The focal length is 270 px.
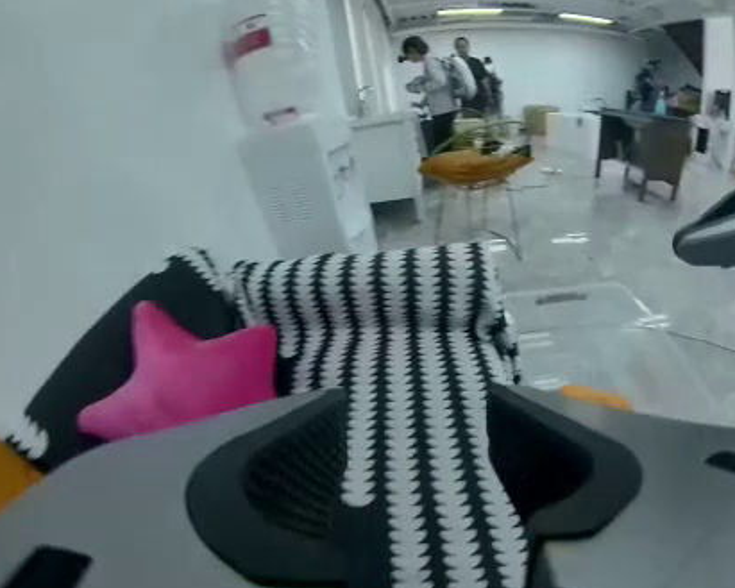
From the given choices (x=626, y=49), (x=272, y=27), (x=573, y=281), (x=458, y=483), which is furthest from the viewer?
(x=626, y=49)

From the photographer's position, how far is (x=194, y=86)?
21.57 inches

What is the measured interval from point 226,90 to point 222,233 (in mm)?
440

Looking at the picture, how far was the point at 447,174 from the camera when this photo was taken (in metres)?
1.199

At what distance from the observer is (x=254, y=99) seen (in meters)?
0.691

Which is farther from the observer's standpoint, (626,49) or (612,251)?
(626,49)

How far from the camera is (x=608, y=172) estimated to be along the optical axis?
7.100 ft

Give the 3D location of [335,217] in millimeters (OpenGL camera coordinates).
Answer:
(-107, 243, -846)

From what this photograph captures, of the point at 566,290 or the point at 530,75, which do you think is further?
the point at 530,75

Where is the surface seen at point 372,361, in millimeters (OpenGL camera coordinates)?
(9, -136, -542)

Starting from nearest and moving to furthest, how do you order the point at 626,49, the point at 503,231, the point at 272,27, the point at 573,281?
the point at 272,27 → the point at 573,281 → the point at 503,231 → the point at 626,49

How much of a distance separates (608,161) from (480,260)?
11.086 feet

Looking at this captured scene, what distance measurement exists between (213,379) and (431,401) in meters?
0.356

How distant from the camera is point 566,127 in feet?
9.617

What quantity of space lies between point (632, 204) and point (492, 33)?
181.18 inches

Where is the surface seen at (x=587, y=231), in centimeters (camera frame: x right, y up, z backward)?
(144.4, 39.2, -138.8)

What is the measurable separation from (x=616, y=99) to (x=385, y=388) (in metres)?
6.849

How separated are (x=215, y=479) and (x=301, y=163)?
33.07 inches

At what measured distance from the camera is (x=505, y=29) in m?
3.230

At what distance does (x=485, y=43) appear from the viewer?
3516mm

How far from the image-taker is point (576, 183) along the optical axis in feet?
6.833

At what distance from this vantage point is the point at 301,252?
3.172 feet
